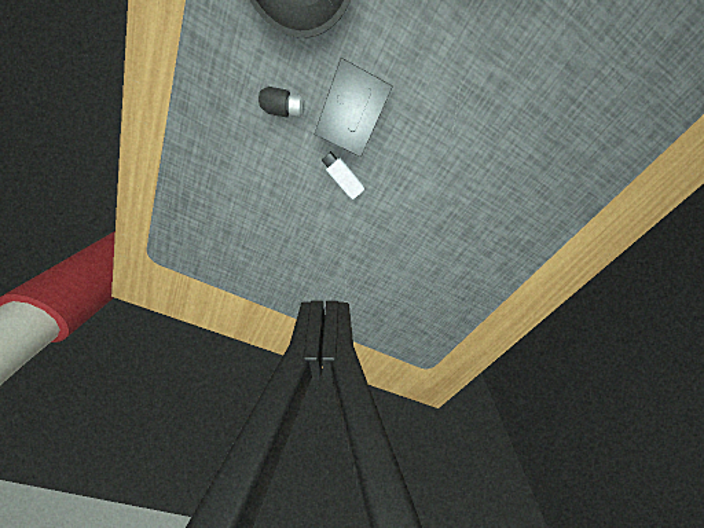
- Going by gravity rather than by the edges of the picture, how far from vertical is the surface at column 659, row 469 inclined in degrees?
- 0°
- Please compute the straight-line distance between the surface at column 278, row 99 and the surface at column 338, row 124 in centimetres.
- 5.5 centimeters
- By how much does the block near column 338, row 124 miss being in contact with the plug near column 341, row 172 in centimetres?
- 1.1 centimeters
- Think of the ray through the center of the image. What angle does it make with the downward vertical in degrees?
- 32°
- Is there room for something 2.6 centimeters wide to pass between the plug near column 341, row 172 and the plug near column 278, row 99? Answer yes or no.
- yes
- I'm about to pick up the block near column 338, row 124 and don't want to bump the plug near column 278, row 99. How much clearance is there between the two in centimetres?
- 1.6 centimeters
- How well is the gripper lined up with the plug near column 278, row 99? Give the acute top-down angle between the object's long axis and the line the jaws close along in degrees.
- 8°
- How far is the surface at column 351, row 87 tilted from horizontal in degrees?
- 1°
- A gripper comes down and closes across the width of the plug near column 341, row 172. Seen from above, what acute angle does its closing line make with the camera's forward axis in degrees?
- 50°
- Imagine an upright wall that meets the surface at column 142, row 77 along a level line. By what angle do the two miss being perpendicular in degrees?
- 0°
